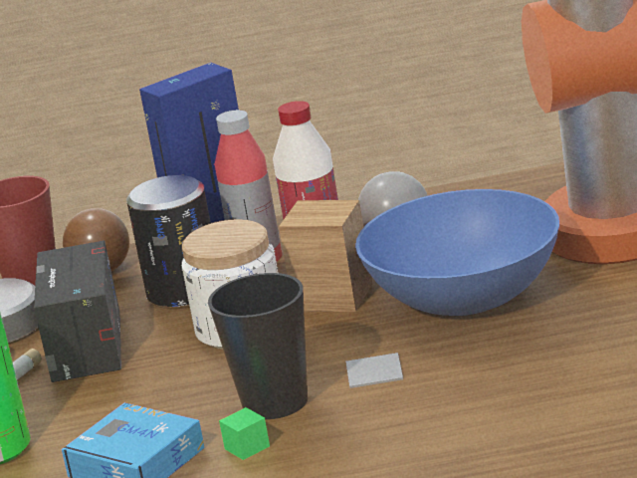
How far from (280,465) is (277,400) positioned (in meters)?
0.078

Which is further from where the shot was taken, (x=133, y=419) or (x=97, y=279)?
(x=97, y=279)

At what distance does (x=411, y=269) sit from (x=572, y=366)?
0.239m

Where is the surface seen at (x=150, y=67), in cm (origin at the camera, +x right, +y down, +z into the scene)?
(-43.2, -44.3, 527.4)

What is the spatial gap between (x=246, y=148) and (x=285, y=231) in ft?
0.417

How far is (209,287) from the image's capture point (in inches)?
71.76

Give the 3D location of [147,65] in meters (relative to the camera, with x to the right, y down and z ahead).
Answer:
(-0.441, -0.449, 5.292)

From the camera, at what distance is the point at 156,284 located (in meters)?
1.937

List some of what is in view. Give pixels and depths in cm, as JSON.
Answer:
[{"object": "cup", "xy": [24, 225], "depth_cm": 198.9}, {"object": "cube", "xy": [244, 433], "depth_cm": 166.3}]

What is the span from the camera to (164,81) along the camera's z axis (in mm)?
1989

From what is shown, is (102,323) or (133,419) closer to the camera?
(133,419)

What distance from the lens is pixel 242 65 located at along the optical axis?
16.993 ft

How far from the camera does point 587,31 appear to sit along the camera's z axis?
1.821 metres

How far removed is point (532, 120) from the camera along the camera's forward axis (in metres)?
4.543

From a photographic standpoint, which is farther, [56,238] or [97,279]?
[56,238]

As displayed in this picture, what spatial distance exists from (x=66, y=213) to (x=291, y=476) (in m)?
2.892

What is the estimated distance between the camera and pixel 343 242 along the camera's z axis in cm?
185.4

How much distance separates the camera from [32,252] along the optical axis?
6.580ft
